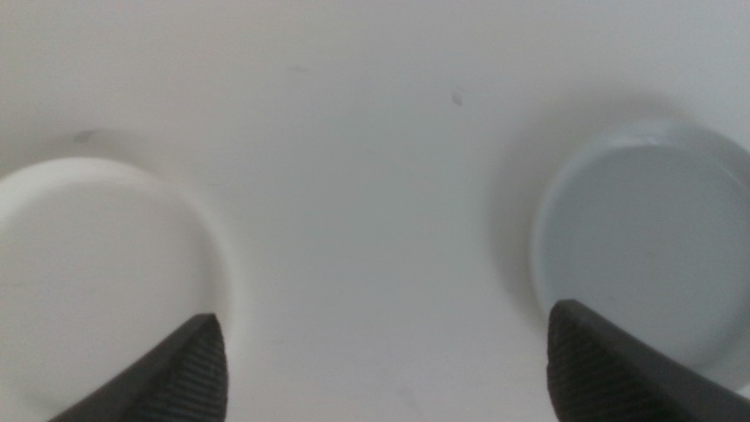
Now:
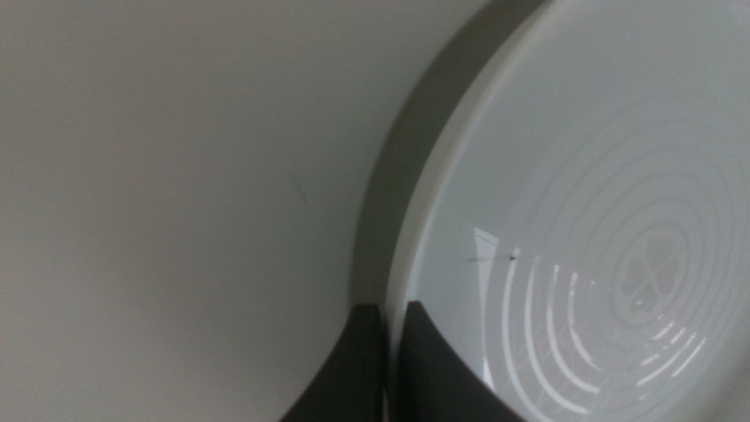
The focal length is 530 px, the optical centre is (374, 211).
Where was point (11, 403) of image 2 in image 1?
[398, 254]
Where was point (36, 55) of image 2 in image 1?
[440, 137]
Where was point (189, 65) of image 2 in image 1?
[488, 148]
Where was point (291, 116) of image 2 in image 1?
[521, 173]
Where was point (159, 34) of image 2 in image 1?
[480, 137]
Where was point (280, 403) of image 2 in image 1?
on the gripper
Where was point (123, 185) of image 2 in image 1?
[456, 185]
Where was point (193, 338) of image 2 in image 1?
[466, 249]
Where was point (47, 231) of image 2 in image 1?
[427, 195]
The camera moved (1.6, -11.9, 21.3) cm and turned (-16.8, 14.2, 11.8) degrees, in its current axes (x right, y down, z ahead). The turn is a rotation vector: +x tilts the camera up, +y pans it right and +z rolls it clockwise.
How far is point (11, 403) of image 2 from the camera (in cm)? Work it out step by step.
In image 1: (398, 254)
Lens distortion: small
Without the rotation = (398, 254) rotated by (16.8, -14.2, -11.8) degrees = (256, 104)
Disparity in y = 104 - 403 = -299 px
Pixels from centre = 104 - 211 = -107 px
Depth = (focal length · move down - pixels from centre · move ahead) / disparity = (530 · (-11.9) - (-107) · 21.3) / (-299) = (-6307 - (-2279.1)) / (-299) = -4027.9 / (-299) = 13.5 cm
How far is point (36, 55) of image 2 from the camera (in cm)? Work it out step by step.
In image 1: (440, 137)
Lens distortion: small
Without the rotation = (440, 137) rotated by (16.8, -14.2, -11.8) degrees = (272, -33)
Disparity in x = 272 - 36 = 236 px
Pixels from centre = 272 - 374 = -102 px
Depth = (focal length · move right - pixels from centre · move ahead) / disparity = (530 · 1.6 - (-102) · 21.3) / 236 = (848 - (-2172.6)) / 236 = 3020.6 / 236 = 12.8 cm
